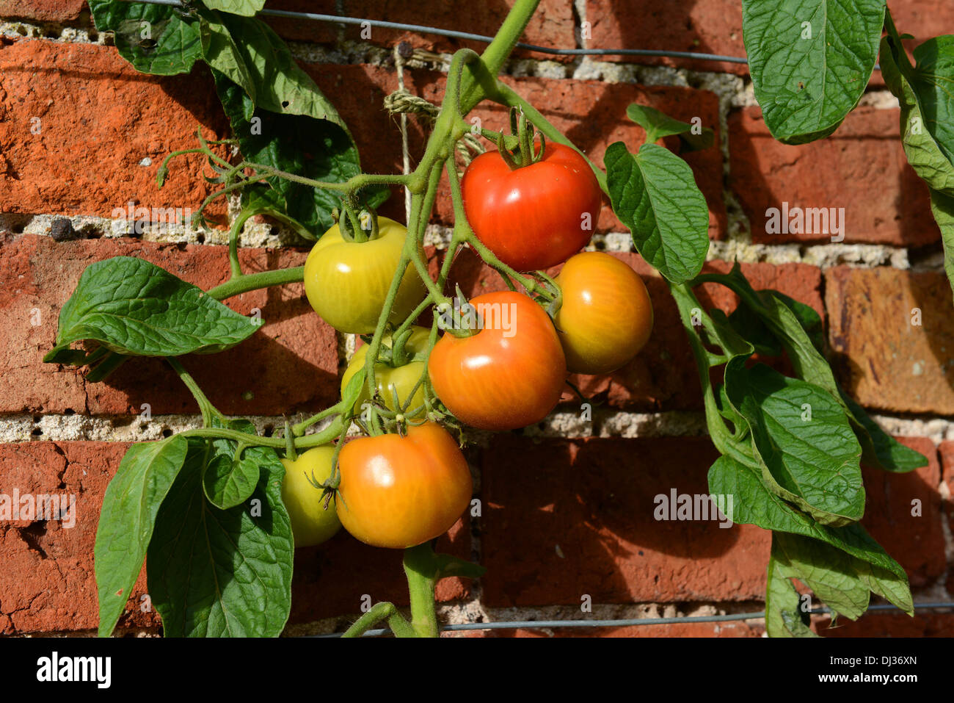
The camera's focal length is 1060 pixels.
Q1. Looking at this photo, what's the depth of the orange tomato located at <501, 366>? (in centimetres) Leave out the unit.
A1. 39.3

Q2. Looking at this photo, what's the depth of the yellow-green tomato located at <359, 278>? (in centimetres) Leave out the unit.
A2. 42.5

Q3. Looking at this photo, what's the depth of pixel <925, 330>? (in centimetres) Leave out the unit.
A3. 57.9

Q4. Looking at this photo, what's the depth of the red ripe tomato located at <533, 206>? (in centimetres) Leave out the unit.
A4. 41.5

